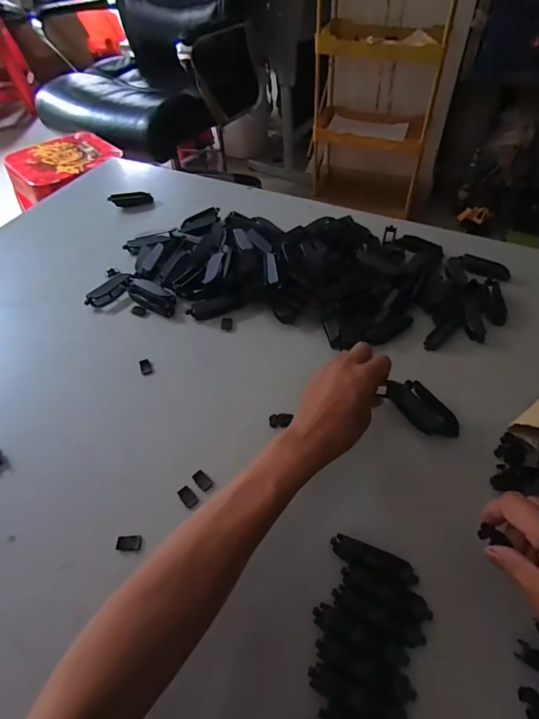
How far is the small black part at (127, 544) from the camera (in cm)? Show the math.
Edges: (116, 544), (142, 543)
Actual size ~ 2.4 cm
Apparent size = sqrt((142 - 116)**2 + (544 - 543)**2) = 26 px
Focal length ~ 390 px
Depth = focal length * actual size / apparent size = 390 * 2.4 / 26 = 36.0 cm
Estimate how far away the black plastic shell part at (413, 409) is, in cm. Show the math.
Edges: (388, 380), (455, 437)
Actual size ~ 9.9 cm
Apparent size = sqrt((455 - 388)**2 + (437 - 380)**2) = 88 px
Depth = focal length * actual size / apparent size = 390 * 9.9 / 88 = 43.9 cm
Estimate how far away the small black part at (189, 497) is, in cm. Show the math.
Edges: (181, 488), (194, 507)
Actual size ~ 2.3 cm
Apparent size = sqrt((194 - 181)**2 + (507 - 488)**2) = 23 px
Depth = focal length * actual size / apparent size = 390 * 2.3 / 23 = 39.0 cm
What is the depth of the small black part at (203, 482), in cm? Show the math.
Edges: (195, 472), (210, 489)
Actual size ~ 2.3 cm
Apparent size = sqrt((210 - 195)**2 + (489 - 472)**2) = 23 px
Depth = focal length * actual size / apparent size = 390 * 2.3 / 23 = 39.0 cm
